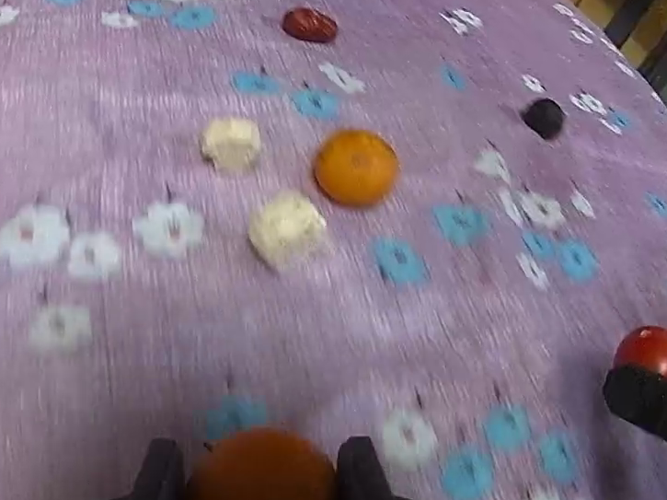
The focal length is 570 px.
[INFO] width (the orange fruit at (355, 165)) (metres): 0.03
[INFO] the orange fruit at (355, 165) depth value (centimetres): 20
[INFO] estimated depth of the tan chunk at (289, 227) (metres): 0.18
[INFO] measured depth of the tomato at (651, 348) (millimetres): 149
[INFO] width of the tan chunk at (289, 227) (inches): 1
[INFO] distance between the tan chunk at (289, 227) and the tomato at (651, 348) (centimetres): 13
